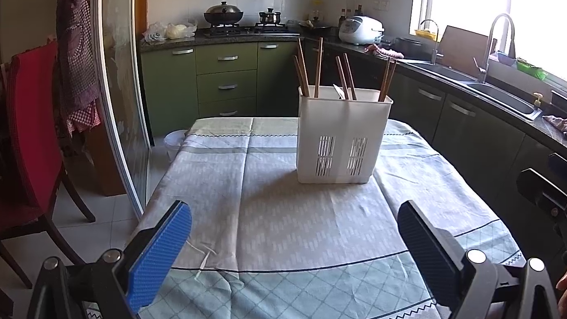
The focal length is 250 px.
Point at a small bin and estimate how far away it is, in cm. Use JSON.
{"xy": [340, 134], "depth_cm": 38.1}
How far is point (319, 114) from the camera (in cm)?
36.2
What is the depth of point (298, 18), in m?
2.35
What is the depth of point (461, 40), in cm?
123.6
